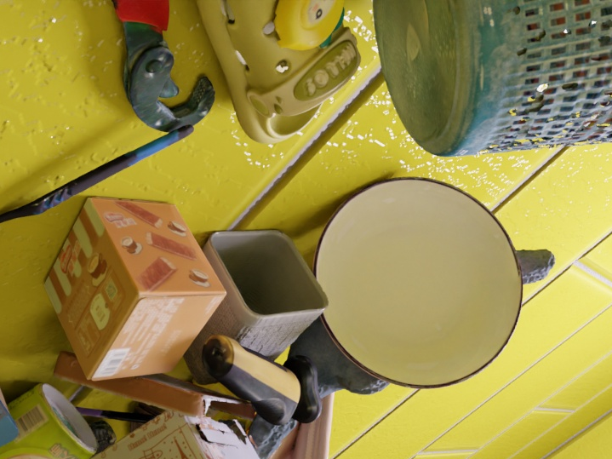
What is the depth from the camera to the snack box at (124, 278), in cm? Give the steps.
Opposite edges: (126, 199), (126, 378)
True size across the view: about 13.1 cm
Size in pixels = 378 - 199 = 179 px
Focal length: about 780 px
Depth = focal length * true size / size in pixels = 780 * 13.1 / 179 = 57.1 cm
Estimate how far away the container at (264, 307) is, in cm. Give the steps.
Opposite edges: (215, 231), (214, 382)
True size across the view: about 13.2 cm
Size in pixels = sqrt((215 - 214)^2 + (382 - 231)^2) = 151 px
Depth = focal length * true size / size in pixels = 780 * 13.2 / 151 = 68.2 cm
